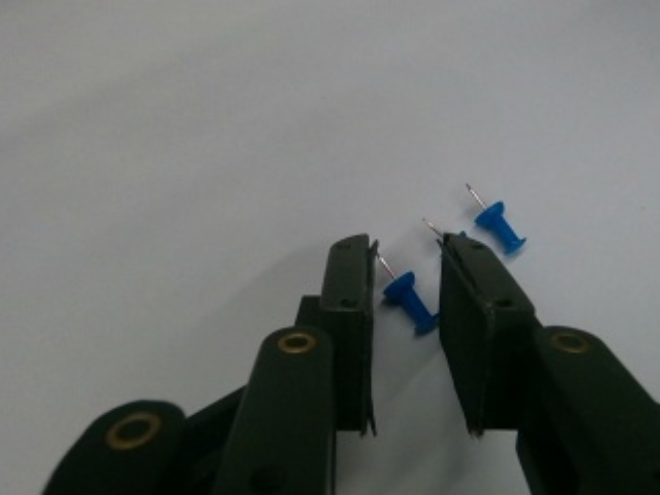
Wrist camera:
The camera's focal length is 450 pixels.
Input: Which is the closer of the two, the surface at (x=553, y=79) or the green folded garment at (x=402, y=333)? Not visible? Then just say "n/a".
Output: n/a
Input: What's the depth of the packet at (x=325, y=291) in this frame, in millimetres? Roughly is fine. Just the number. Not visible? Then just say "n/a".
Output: n/a
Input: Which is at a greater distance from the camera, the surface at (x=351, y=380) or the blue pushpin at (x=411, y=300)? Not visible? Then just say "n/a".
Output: blue pushpin at (x=411, y=300)
